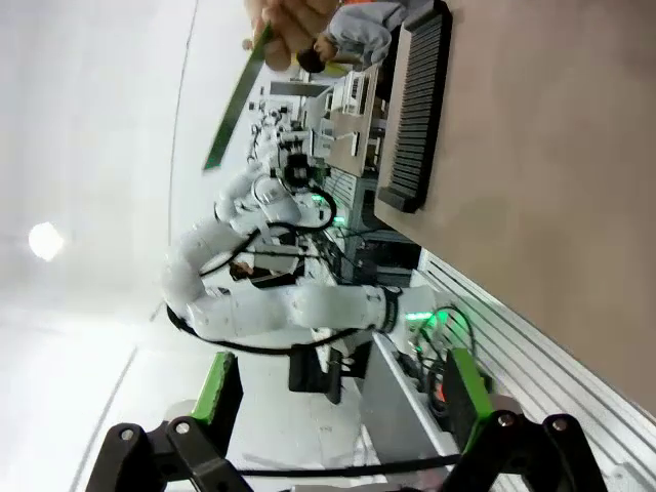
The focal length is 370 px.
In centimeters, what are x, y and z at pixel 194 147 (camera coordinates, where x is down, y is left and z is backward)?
(-144.2, 181.0, -454.7)

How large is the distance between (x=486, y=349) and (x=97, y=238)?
5.404m

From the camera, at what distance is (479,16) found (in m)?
0.549

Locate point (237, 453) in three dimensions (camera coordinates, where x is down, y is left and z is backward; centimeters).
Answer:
(159.8, 75.0, -262.1)

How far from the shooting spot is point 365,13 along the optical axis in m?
1.881

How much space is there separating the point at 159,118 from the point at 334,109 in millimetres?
2988

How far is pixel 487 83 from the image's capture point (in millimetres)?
544

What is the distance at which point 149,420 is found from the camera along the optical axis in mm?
2777

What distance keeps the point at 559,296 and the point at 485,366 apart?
401mm

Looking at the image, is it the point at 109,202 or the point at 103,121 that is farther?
the point at 109,202

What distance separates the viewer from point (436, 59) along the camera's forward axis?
2.254 ft

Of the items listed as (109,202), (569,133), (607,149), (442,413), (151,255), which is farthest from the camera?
(151,255)

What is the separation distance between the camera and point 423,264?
1083mm

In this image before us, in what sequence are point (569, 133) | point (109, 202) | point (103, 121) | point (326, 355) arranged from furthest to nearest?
1. point (109, 202)
2. point (103, 121)
3. point (326, 355)
4. point (569, 133)

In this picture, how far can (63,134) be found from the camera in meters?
3.977

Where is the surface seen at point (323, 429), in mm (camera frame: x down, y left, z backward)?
(1550, 61, -3032)

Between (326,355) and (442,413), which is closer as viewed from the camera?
(442,413)

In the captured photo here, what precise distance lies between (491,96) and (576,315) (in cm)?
37.9

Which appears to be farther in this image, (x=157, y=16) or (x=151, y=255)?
(x=151, y=255)

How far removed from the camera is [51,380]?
9.189 ft

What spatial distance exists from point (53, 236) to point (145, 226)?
197.3 centimetres

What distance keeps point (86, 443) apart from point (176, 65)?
4.407 m

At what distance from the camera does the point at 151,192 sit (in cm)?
462.0
